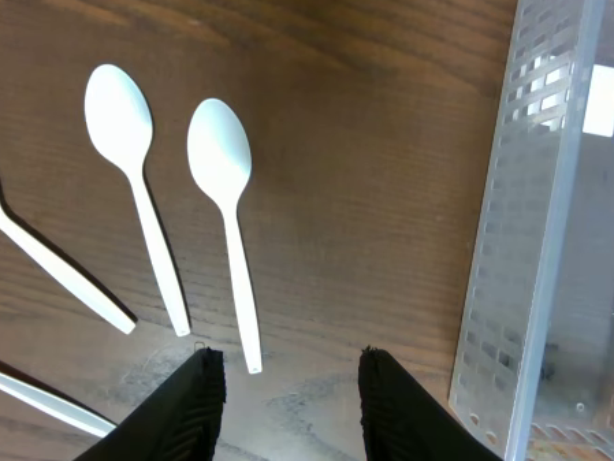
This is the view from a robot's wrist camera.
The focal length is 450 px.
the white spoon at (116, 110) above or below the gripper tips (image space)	Above.
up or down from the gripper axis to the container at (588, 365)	Down.
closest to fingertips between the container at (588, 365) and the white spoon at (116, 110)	The white spoon.
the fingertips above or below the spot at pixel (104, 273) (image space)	Below.
